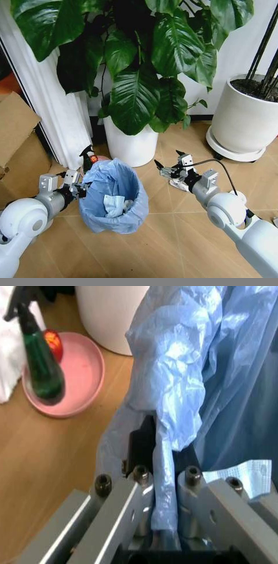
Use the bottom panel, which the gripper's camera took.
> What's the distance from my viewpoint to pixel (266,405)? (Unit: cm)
20.6
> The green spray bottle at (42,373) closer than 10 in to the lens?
No.
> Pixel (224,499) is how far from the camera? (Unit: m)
0.073
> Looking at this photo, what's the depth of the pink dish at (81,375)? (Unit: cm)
52.7
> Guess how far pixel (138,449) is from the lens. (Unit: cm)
11.2
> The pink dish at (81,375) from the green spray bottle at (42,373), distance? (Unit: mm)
118
